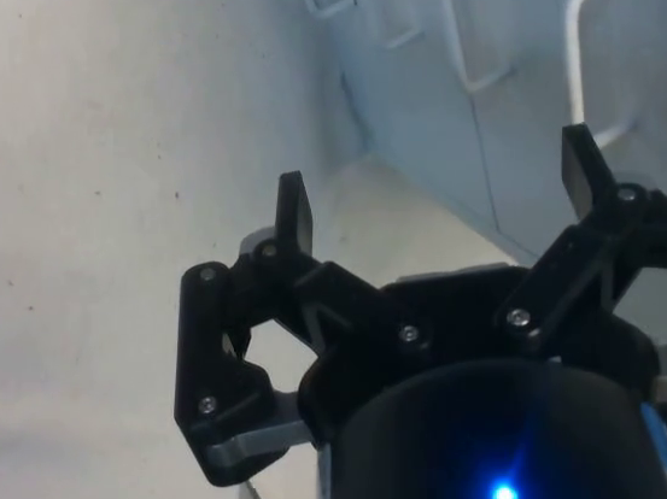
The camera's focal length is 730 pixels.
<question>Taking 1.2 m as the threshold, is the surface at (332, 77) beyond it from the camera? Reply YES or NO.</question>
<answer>NO.</answer>
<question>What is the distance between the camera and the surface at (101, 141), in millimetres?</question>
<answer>494 mm.</answer>
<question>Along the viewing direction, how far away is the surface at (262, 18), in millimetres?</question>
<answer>503 mm.</answer>
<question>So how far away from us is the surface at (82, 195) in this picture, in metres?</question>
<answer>0.506 m.</answer>
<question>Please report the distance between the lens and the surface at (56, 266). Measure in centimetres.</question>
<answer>52.2 cm.</answer>
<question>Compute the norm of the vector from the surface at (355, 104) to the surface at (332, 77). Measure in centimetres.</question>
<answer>3.0 cm.</answer>
